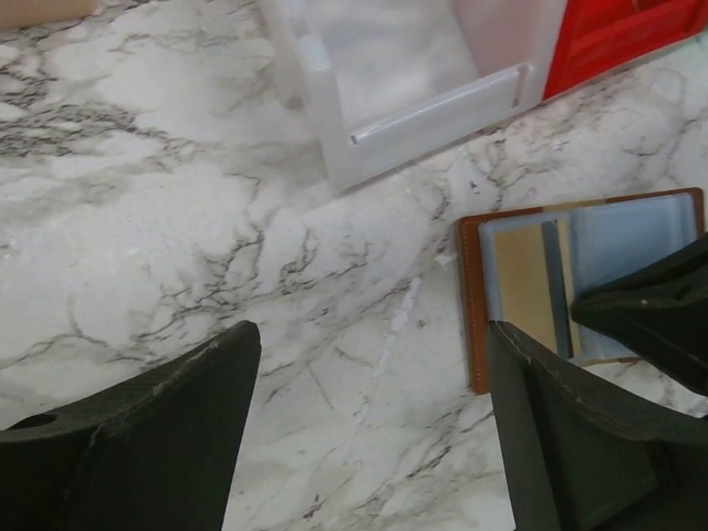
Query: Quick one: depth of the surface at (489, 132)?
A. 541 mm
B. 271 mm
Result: B. 271 mm
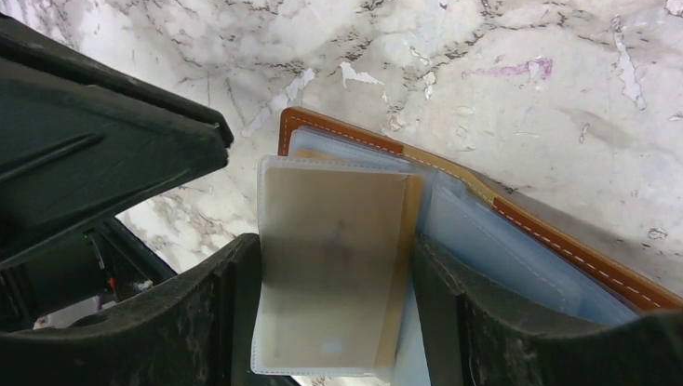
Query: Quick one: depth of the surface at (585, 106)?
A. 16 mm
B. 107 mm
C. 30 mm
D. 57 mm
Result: B. 107 mm
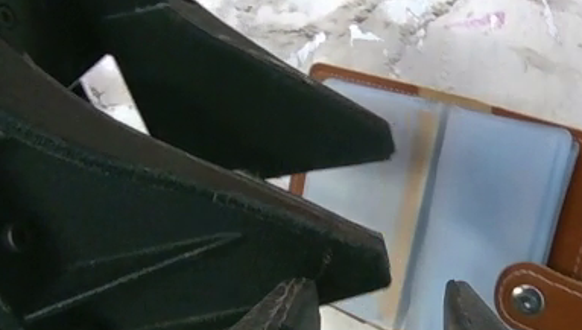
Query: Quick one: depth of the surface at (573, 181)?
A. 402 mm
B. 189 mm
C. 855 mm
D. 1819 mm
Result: B. 189 mm
